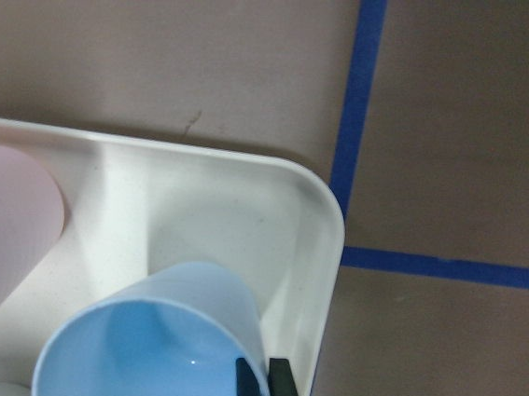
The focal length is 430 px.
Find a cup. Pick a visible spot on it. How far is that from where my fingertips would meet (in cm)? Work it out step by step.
Where the fingertips would meet: at (266, 380), depth ≈ 16.0 cm
Cup: at (150, 353), depth ≈ 20.2 cm
Forward = object depth − fingertip depth = 20.2 − 16.0 = 4.2 cm
Right of the fingertips ≈ -5.1 cm
Down from the fingertips ≈ 0.3 cm
Total distance = √(forward² + right² + down²) = √(4.2² + (-5.1)² + 0.3²) = 6.6 cm
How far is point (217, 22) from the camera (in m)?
0.178
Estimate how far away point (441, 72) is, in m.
0.174
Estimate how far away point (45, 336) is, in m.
0.231
